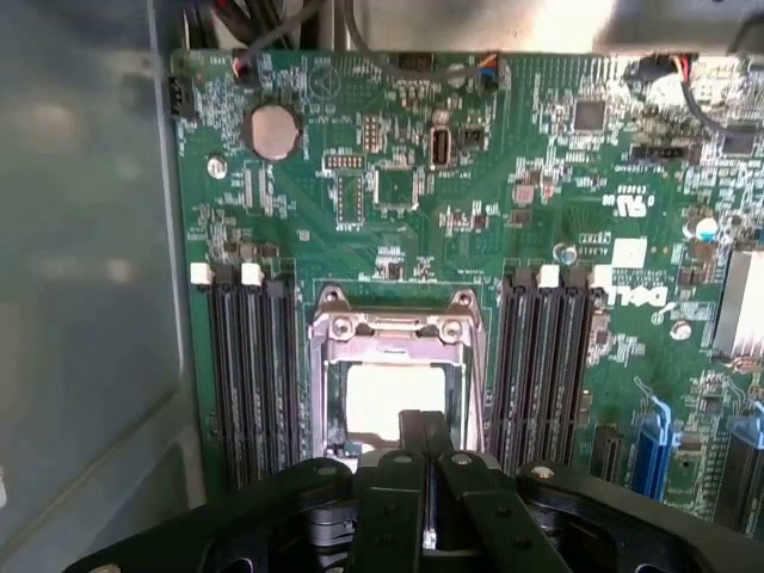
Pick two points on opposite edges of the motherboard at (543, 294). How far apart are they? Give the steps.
Physical size ≈ 22.9 cm
Edges: (188, 292), (755, 296)
Size in the image = √((755 − 188)² + (296 − 292)²) = 567 px
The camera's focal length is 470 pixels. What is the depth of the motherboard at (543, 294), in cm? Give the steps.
Depth = focal length × physical size / size in the image = 470 × 22.9 / 567 = 19.0 cm
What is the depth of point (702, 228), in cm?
17.8
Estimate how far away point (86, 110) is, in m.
0.138
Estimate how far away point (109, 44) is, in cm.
14.6
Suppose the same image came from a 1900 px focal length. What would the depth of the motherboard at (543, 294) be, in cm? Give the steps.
Depth = focal length × physical size / size in the image = 1900 × 22.9 / 567 = 76.7 cm
